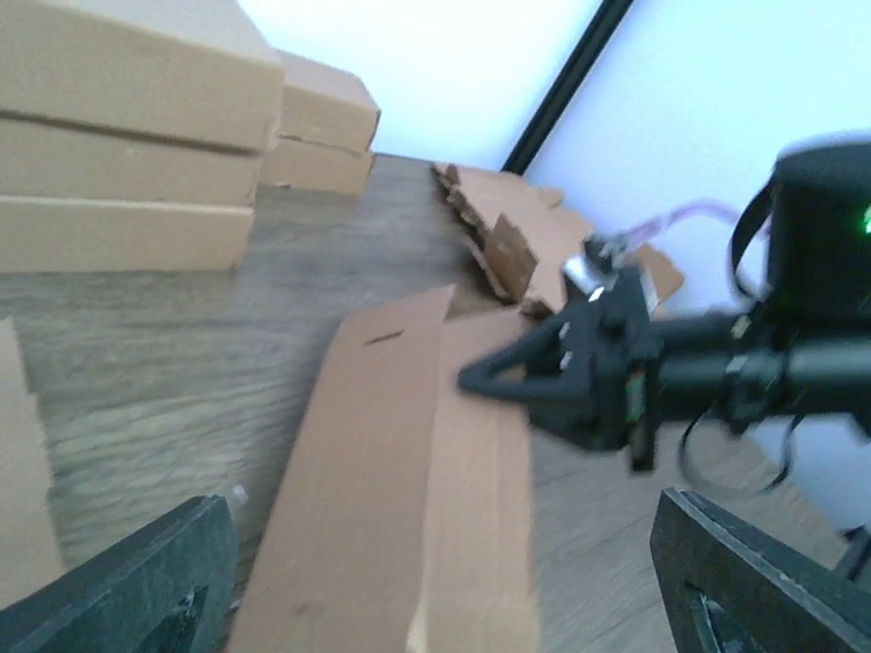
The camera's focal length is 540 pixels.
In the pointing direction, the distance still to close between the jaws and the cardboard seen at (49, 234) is 272 mm.
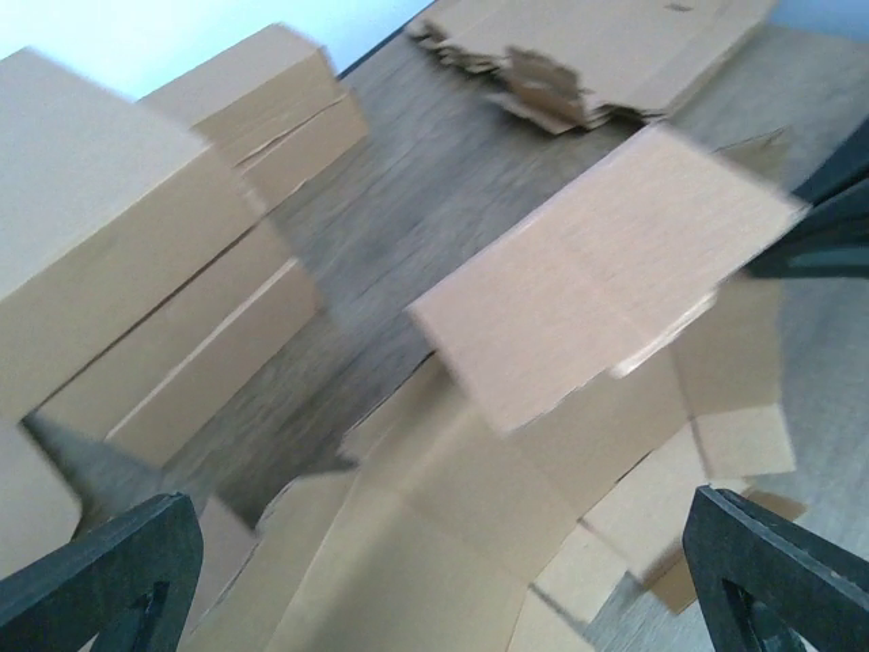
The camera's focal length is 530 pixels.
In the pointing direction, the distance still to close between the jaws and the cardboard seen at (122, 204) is 207 mm.
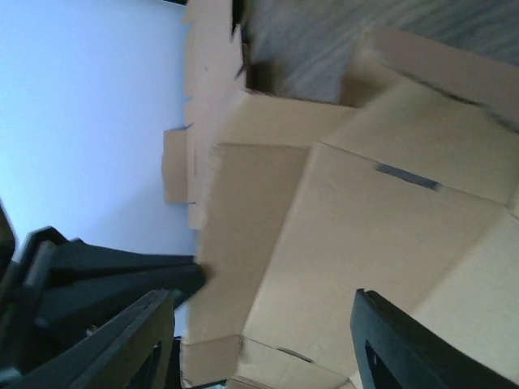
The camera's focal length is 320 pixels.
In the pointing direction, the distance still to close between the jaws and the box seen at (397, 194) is 64 mm.
